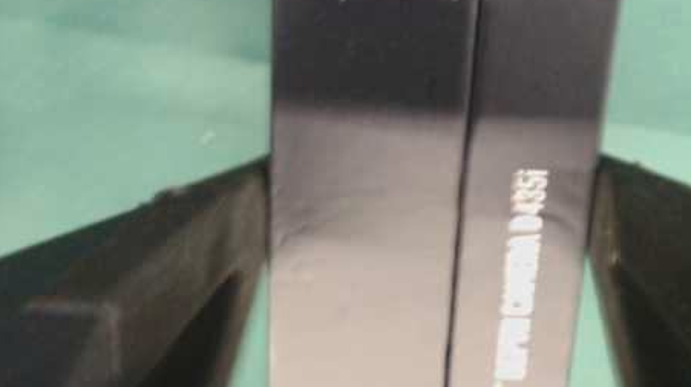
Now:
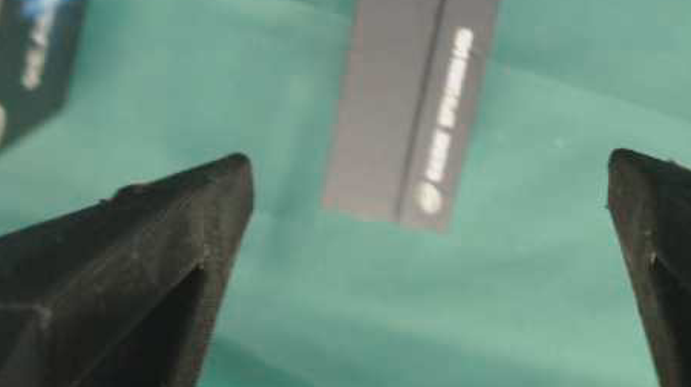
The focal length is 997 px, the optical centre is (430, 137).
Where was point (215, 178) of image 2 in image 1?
on the gripper
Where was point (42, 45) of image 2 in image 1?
out of view
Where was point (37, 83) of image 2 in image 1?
out of view
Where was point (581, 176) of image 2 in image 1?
out of view
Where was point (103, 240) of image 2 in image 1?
on the gripper
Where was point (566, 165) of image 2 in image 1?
out of view
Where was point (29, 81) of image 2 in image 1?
out of view
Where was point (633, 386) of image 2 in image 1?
out of view
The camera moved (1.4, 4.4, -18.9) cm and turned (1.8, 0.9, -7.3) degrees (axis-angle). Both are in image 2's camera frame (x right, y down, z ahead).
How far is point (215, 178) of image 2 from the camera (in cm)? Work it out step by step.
In image 1: it moves with the camera, so can't triangulate
Estimated depth ≈ 14.2 cm
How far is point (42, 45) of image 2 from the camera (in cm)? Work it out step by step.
In image 1: out of view, so can't triangulate
Estimated depth ≈ 42.5 cm
